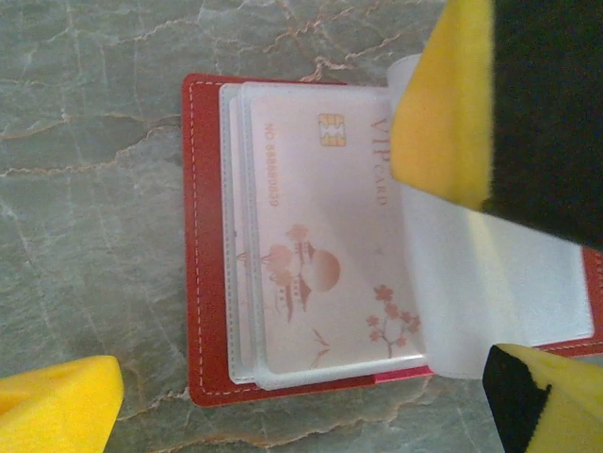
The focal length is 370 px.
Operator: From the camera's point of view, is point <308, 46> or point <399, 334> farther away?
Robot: point <308, 46>
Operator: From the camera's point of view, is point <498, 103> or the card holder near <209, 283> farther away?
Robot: the card holder near <209, 283>
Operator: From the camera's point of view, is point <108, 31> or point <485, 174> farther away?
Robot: point <108, 31>
